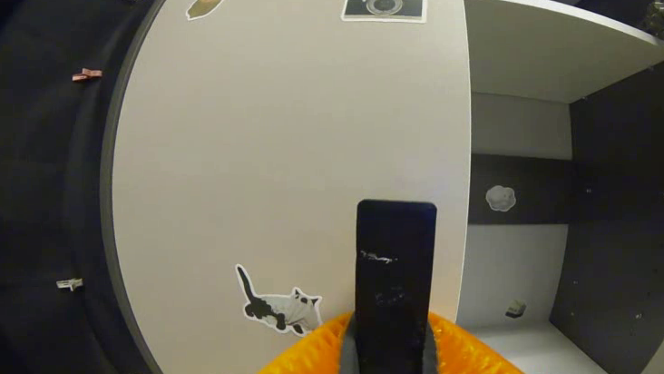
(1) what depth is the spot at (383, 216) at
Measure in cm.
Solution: Somewhere near 10.9cm.
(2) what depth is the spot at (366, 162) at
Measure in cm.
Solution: Somewhere near 14.4cm.
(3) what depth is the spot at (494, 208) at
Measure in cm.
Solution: Somewhere near 39.8cm.
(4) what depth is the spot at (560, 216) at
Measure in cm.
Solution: Somewhere near 36.4cm.
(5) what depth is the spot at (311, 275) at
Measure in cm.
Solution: Somewhere near 15.3cm.
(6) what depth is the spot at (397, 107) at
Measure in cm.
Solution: Somewhere near 13.9cm.
